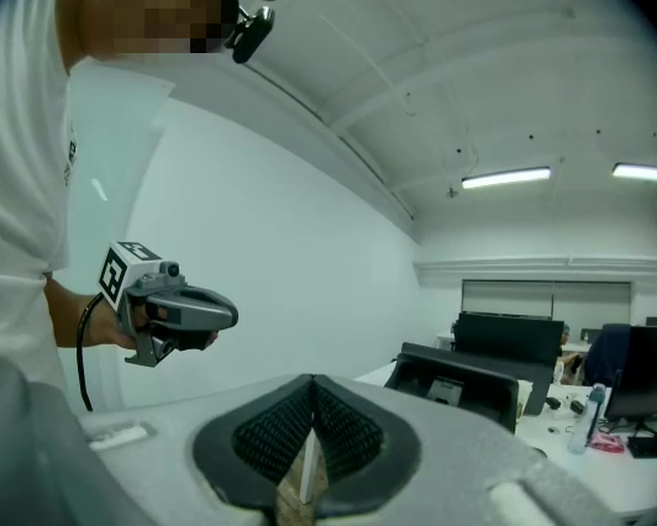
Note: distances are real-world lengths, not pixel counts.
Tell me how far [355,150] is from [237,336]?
319.3 centimetres

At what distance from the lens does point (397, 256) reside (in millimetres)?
3333

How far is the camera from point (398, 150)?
289.0 centimetres

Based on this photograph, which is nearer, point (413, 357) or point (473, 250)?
point (413, 357)

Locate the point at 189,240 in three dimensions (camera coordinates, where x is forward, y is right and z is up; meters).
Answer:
(1.145, -0.997, 0.185)

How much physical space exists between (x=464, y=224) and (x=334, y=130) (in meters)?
3.211

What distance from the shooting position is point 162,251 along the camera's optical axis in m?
1.006

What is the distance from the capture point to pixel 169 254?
103.9cm

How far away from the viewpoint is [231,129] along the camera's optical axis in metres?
1.405

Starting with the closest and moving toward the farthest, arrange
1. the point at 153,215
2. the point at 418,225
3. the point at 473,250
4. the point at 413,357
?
the point at 413,357 < the point at 153,215 < the point at 473,250 < the point at 418,225

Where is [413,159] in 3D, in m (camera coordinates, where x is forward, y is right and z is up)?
(3.005, 1.505, 1.841)

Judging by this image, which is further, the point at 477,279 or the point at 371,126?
the point at 477,279

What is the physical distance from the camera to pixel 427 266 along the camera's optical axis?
379.1cm

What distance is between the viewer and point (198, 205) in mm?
1202

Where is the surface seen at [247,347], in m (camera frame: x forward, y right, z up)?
(1.354, -0.665, -0.694)

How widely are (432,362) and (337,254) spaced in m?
1.876

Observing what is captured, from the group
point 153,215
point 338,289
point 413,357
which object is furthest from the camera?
point 338,289

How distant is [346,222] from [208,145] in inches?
68.27

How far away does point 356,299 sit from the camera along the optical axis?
2.391 metres

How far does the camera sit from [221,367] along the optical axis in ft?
3.874

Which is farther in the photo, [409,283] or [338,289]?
[409,283]

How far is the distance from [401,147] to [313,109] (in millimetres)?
1540

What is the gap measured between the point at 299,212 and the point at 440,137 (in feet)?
8.301
